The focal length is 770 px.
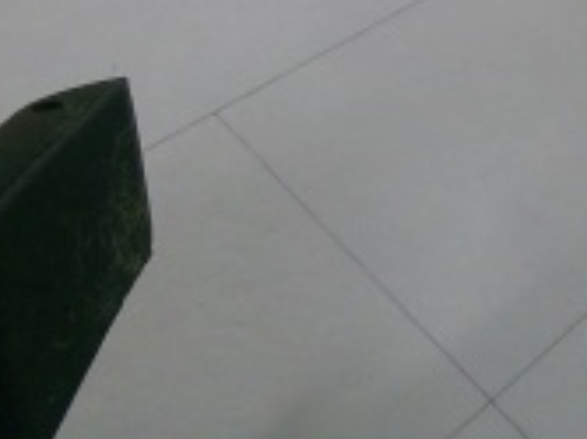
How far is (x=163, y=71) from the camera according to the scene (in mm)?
192

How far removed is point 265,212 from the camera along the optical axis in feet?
0.544

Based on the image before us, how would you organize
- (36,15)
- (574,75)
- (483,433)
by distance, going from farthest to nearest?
1. (36,15)
2. (574,75)
3. (483,433)

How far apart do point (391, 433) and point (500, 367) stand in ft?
0.080

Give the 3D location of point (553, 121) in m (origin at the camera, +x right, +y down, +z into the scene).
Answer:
(0.062, -0.024, 0.175)

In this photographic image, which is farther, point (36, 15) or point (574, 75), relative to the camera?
point (36, 15)

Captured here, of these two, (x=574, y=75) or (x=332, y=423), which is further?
(x=574, y=75)

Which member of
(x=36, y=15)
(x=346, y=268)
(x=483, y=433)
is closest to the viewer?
(x=483, y=433)

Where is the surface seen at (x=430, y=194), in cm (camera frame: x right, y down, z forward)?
(3.0, -0.5, 16.5)

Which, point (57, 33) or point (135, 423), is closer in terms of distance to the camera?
point (135, 423)

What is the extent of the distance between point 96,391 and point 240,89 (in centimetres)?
7.8

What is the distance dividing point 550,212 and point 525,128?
2.4cm

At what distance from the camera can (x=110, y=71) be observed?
0.192m

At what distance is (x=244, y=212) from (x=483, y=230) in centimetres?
5.1

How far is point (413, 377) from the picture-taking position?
0.467ft

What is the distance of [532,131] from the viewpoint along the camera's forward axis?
0.571ft

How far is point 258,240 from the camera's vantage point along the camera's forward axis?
0.162m

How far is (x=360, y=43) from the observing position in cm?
19.4

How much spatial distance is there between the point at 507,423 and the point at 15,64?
14.3cm

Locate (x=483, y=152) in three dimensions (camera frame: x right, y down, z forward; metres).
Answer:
(0.044, -0.015, 0.171)

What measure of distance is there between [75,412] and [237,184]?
0.056 meters

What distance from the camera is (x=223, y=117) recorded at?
182 millimetres

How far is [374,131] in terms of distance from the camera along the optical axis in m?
0.177
